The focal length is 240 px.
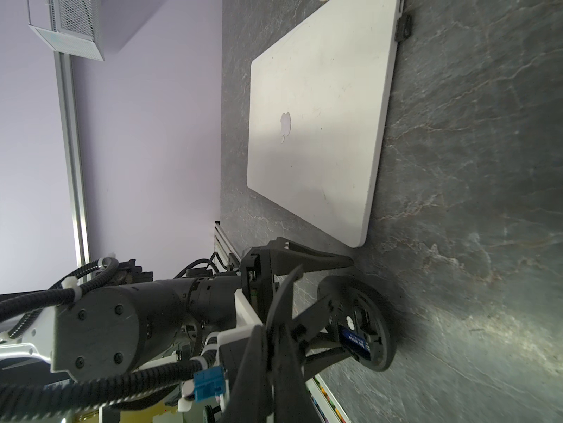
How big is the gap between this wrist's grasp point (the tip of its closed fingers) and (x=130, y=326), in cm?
9.9

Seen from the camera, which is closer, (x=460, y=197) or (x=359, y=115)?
(x=460, y=197)

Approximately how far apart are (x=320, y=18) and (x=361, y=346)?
29.3 cm

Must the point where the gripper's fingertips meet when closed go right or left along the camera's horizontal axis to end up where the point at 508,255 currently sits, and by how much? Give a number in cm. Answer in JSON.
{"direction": "right", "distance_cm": 12.7}

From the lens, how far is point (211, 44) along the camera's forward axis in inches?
25.35

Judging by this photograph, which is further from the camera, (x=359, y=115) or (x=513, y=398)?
(x=359, y=115)

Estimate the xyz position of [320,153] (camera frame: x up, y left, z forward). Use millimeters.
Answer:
(58, -41, 254)

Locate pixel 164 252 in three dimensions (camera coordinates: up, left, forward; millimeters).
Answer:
(-123, 375, 740)

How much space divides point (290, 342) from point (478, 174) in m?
0.14

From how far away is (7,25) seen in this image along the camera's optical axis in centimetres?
47.1

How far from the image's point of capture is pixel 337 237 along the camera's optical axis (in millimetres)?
239

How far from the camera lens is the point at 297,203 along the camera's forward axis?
303 mm

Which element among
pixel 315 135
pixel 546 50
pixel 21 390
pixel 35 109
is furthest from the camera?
pixel 35 109

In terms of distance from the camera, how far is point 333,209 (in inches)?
9.36

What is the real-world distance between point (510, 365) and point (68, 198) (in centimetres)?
82.3

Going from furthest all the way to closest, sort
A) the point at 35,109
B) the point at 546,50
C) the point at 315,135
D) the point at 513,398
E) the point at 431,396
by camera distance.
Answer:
the point at 35,109 > the point at 315,135 > the point at 431,396 > the point at 513,398 > the point at 546,50

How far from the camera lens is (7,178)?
0.52 metres

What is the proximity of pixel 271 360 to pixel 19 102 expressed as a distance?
790 mm

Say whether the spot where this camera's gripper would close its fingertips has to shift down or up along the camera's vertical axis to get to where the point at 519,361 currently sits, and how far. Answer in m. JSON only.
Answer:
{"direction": "down", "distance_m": 0.025}

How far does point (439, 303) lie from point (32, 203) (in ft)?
2.73

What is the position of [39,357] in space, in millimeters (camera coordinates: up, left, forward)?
(-130, 232, 215)

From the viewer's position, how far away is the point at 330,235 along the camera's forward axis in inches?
9.74

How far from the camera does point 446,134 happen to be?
0.520 feet

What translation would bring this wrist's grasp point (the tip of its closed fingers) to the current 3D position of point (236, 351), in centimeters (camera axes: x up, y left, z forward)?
(-2.8, 2.1, 4.4)

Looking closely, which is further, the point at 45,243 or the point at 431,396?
the point at 45,243

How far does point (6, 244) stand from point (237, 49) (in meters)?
0.72

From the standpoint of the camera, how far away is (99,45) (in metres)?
0.48
